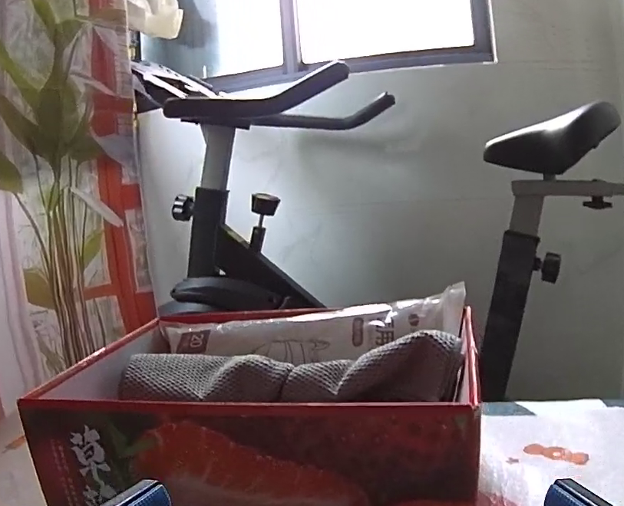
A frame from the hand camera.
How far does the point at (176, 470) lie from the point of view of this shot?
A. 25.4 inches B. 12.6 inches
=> B
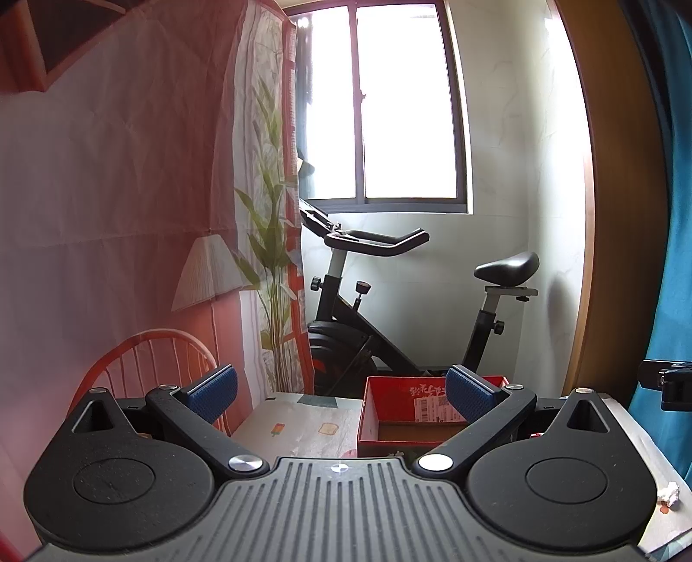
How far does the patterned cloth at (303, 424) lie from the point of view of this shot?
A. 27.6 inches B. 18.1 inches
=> A
